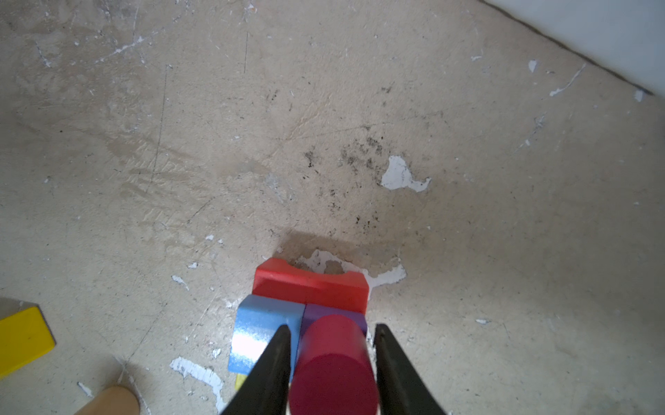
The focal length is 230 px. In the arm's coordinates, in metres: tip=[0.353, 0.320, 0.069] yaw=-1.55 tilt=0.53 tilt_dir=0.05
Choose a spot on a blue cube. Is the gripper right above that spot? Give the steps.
Blue cube: at (264, 313)
Going straight down, the gripper lands at: (329, 339)
Error right in the picture ~ -0.029 m
Error up in the picture ~ 0.007 m
Picture right, in the arm's axes = (cos(yaw), sin(yaw)) = (cos(-1.55), sin(-1.55)) = (0.021, -1.000)
Picture up, in the arm's axes = (-sin(yaw), cos(yaw)) = (1.000, 0.021)
Move = error right * picture right + error up * picture up = -0.029 * (0.021, -1.000) + 0.007 * (1.000, 0.021) = (0.006, 0.029) m
New position = tip + move = (0.353, 0.320) + (0.006, 0.029) = (0.359, 0.349) m
Distance to move = sqrt(0.006**2 + 0.029**2) = 0.030 m
Lined up (within 0.02 m)? 0.030 >= 0.02, so no
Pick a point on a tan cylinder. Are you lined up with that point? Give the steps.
Tan cylinder: at (116, 401)
Going straight down, the gripper lands at: (329, 339)
Error right in the picture ~ -0.129 m
Error up in the picture ~ -0.056 m
Picture right, in the arm's axes = (cos(yaw), sin(yaw)) = (cos(-1.55), sin(-1.55)) = (0.021, -1.000)
Picture up, in the arm's axes = (-sin(yaw), cos(yaw)) = (1.000, 0.021)
Move = error right * picture right + error up * picture up = -0.129 * (0.021, -1.000) + (-0.056) * (1.000, 0.021) = (-0.059, 0.128) m
New position = tip + move = (0.353, 0.320) + (-0.059, 0.128) = (0.294, 0.448) m
Distance to move = sqrt((-0.059)**2 + 0.128**2) = 0.141 m
Lined up (within 0.02 m)? 0.141 >= 0.02, so no
